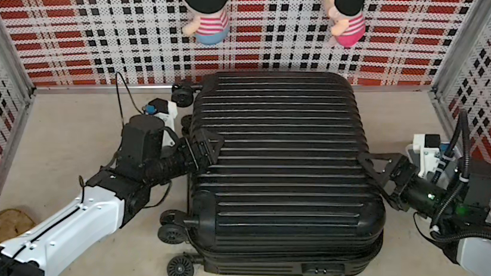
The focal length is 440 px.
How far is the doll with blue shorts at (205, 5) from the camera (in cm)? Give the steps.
Edges: (183, 5), (227, 5)
True span: about 9.8 cm
Span in the image = 227 - 183 = 44 px
Distance from the camera = focal length * true span / span in the image = 440 * 9.8 / 44 = 98.0 cm
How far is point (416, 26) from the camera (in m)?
1.136
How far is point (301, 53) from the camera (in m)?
1.230
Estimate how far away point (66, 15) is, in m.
1.100
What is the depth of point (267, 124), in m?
0.880
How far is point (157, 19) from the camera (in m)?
1.122
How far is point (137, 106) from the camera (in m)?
0.772
